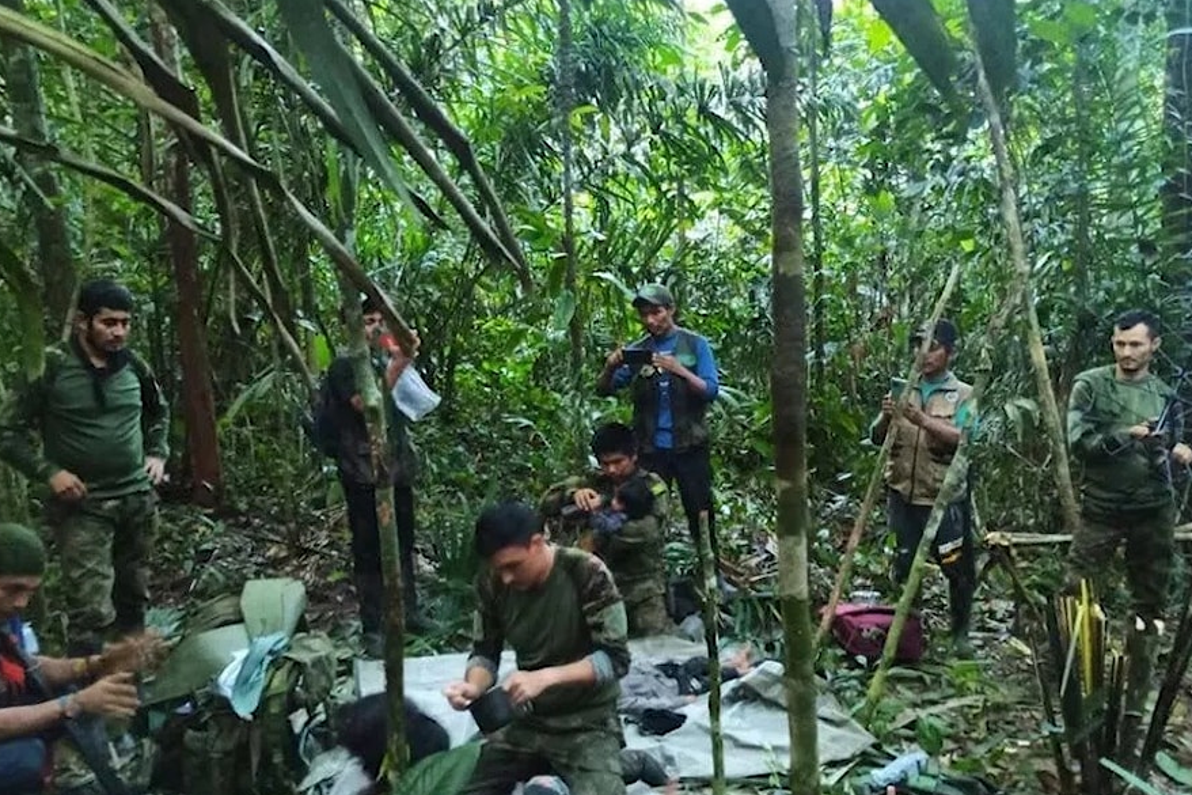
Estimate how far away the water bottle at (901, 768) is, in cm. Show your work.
Opposite edges: (868, 784), (929, 756)
True span: about 19.4 cm
Span in pixels = sqrt((929 - 868)^2 + (784 - 756)^2) = 67 px
Focal length: about 1040 px
Distance from the camera = focal length * true span / span in pixels = 1040 * 19.4 / 67 = 301.1 cm
